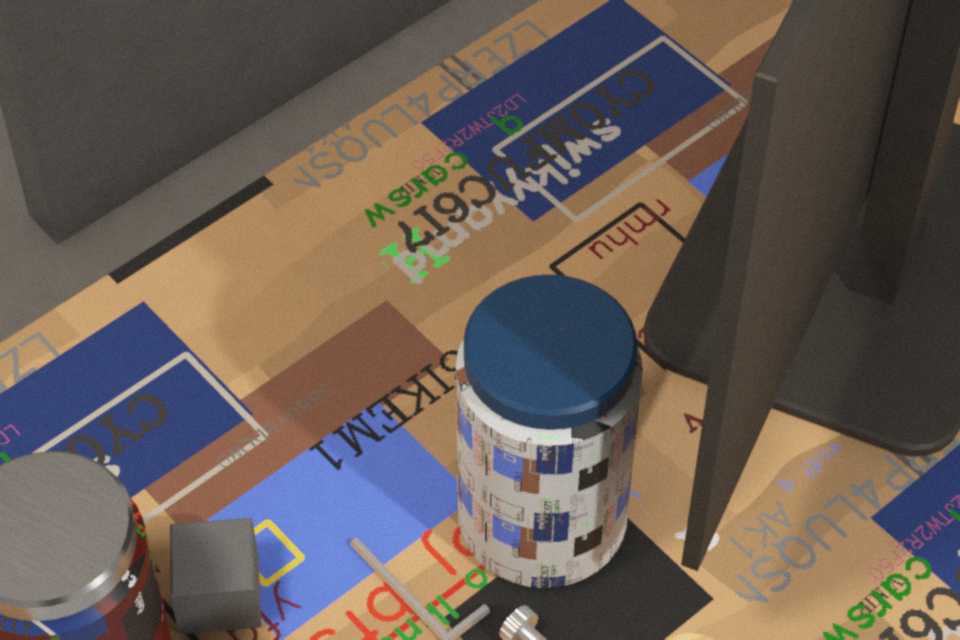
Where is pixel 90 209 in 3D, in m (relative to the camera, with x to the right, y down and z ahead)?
(-0.398, -0.113, 2.227)

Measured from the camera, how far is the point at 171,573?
101.4 cm

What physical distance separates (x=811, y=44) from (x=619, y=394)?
23.8 cm

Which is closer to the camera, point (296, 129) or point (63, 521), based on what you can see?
point (63, 521)

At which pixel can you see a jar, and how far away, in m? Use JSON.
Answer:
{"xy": [546, 429], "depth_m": 0.942}

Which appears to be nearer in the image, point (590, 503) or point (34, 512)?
point (34, 512)

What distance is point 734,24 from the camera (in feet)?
4.186

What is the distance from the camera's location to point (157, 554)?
1.064m

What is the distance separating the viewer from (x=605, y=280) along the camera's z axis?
116.4 centimetres

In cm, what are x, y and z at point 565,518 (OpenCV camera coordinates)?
(3.9, 9.1, 99.7)

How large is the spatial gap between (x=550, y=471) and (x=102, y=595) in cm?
20.2

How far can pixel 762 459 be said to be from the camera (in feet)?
3.599

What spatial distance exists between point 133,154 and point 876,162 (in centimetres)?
127.8

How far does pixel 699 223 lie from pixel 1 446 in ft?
1.263

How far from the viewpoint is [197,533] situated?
1.026m

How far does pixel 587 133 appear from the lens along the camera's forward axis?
4.021 ft

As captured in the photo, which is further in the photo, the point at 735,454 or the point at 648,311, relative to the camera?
the point at 648,311

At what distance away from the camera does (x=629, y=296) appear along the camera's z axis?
3.798ft
